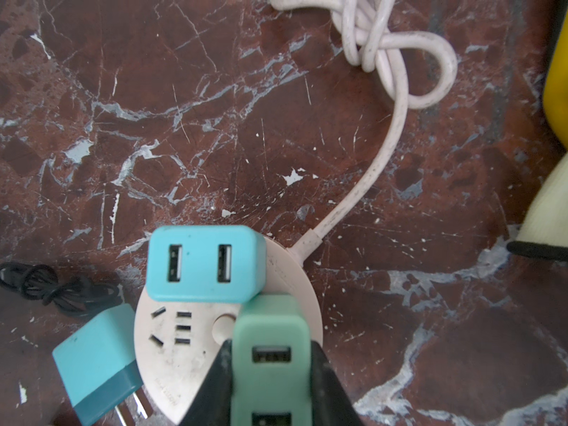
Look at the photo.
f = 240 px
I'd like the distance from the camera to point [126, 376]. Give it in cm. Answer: Approx. 12.3 cm
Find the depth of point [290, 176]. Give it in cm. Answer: Approx. 16.3 cm
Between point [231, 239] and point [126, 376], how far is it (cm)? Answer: Approx. 10.6 cm
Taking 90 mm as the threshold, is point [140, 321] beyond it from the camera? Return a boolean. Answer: True
